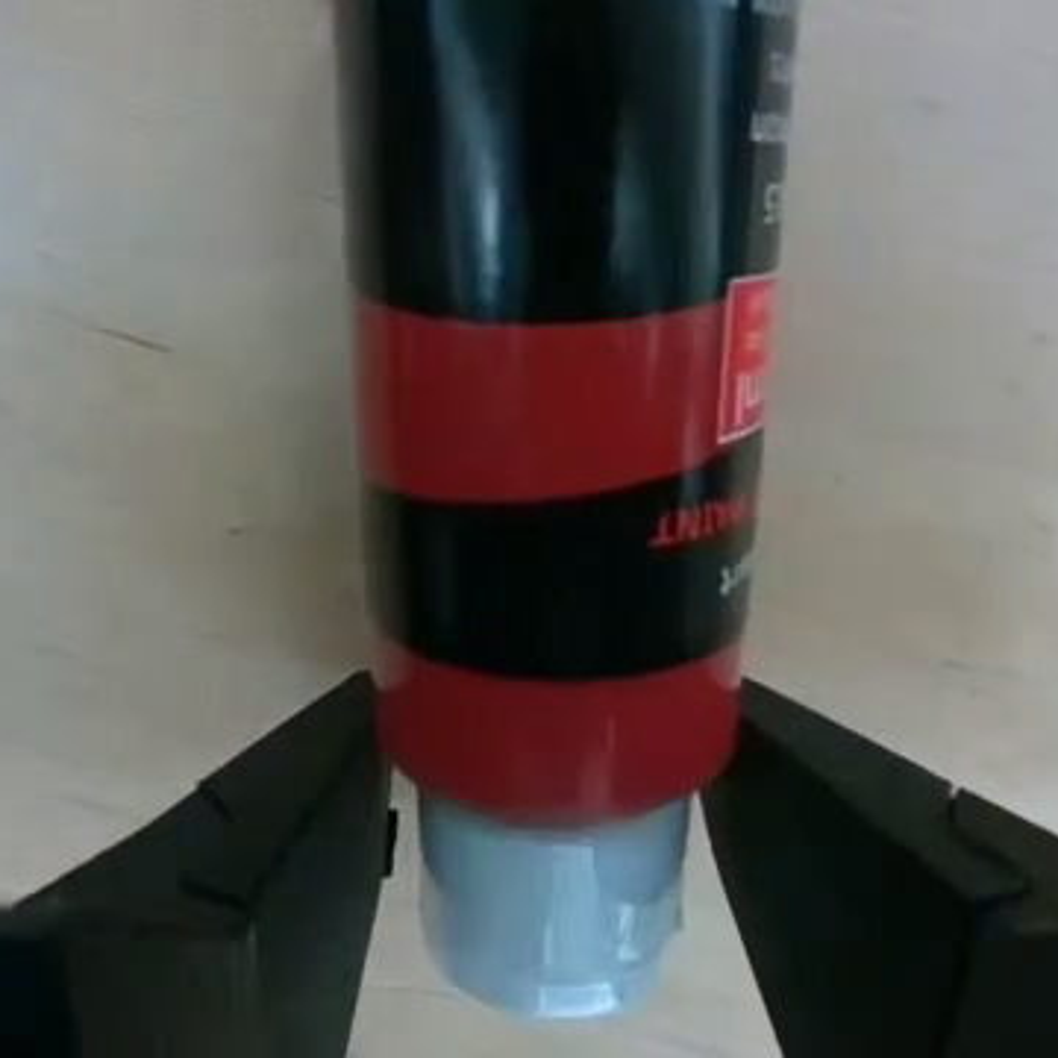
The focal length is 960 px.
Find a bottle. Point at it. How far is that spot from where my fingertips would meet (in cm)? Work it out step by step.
Where the fingertips would meet: at (555, 706), depth: about 11.0 cm
Bottle: at (559, 121), depth: about 6.1 cm
Ahead = object depth - fingertip depth = 6.1 - 11.0 = -4.9 cm
Right of the fingertips: about -0.4 cm
Down from the fingertips: about -4.6 cm
Straight-line distance = sqrt(ahead^2 + right^2 + down^2) = sqrt((-4.9)^2 + (-0.4)^2 + (-4.6)^2) = 6.7 cm
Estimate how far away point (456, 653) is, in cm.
7.6
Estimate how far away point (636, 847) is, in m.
0.084
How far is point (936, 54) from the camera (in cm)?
8.6
